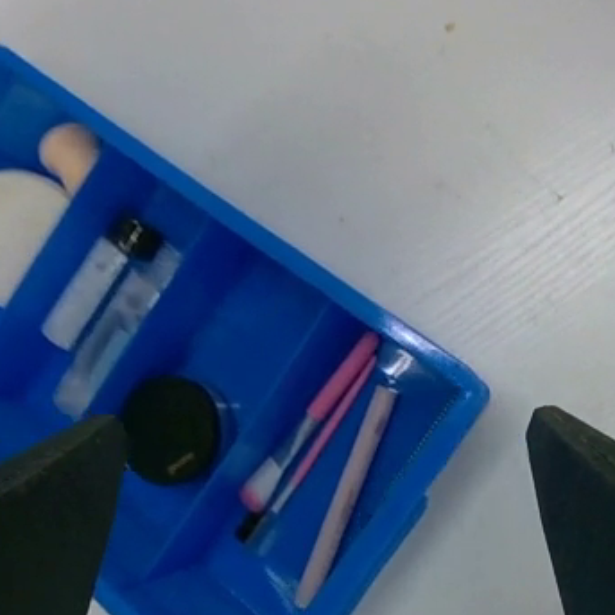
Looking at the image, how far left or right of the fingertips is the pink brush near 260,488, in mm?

About 44 millimetres to the left, I think.

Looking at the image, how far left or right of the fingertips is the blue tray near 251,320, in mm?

About 51 millimetres to the left, I think.

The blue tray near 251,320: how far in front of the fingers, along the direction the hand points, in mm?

The blue tray near 251,320: 194 millimetres.

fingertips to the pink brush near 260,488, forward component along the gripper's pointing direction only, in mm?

Something like 108 millimetres.

